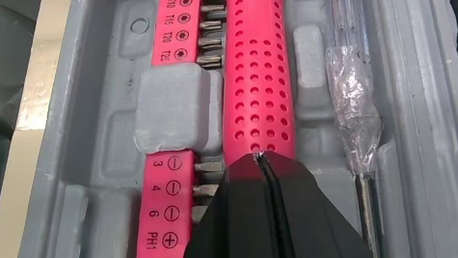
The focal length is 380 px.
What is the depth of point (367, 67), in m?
0.123
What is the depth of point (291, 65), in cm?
13.3
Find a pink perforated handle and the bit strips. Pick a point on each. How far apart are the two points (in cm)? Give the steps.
Pink perforated handle: pixel (259, 50), depth: about 12.7 cm
Bit strips: pixel (177, 3), depth: about 14.3 cm
Gap across the image: about 3.6 cm
Depth gap = 14.3 - 12.7 = 1.6 cm
Straight-line distance = sqrt(gap across the image^2 + depth gap^2) = sqrt(3.6^2 + 1.6^2) = 3.9 cm
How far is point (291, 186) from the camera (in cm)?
7.8
